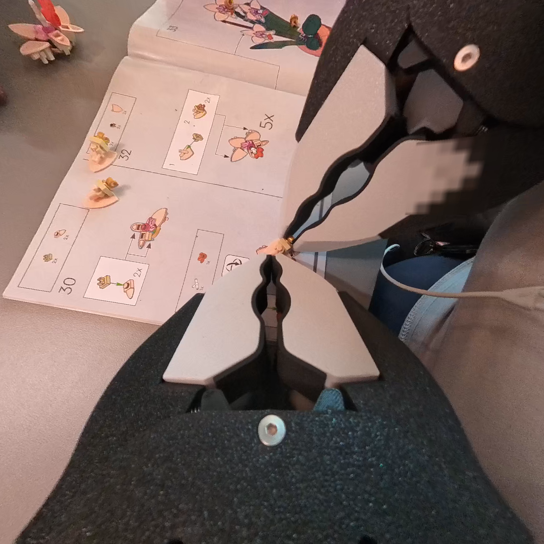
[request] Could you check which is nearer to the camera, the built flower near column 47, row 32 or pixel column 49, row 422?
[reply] Looks like pixel column 49, row 422.
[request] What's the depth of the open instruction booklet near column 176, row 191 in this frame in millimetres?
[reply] I'd estimate 157 mm.
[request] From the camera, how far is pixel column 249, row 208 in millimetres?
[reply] Pixel column 249, row 208 sits about 160 mm away.
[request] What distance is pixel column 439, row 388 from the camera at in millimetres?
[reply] It's about 61 mm away.
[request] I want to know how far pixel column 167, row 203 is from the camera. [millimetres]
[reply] It's roughly 154 mm from the lens.
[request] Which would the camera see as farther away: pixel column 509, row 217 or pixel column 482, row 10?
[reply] Pixel column 509, row 217 is further away.
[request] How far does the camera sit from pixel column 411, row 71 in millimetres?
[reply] It's 84 mm away.
